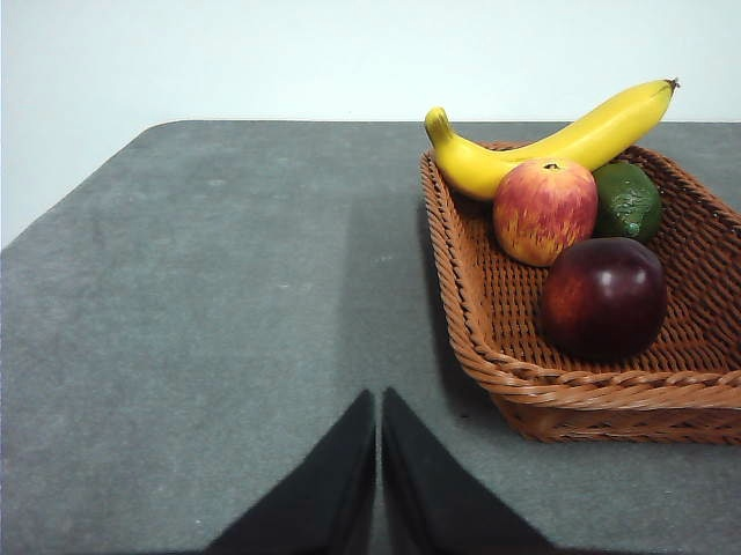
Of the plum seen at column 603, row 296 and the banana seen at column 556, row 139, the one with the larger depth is the banana.
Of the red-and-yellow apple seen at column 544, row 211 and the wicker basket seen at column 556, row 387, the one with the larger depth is the red-and-yellow apple.
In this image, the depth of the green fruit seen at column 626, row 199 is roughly 14 inches.
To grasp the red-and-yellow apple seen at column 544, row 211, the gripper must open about 3 inches.
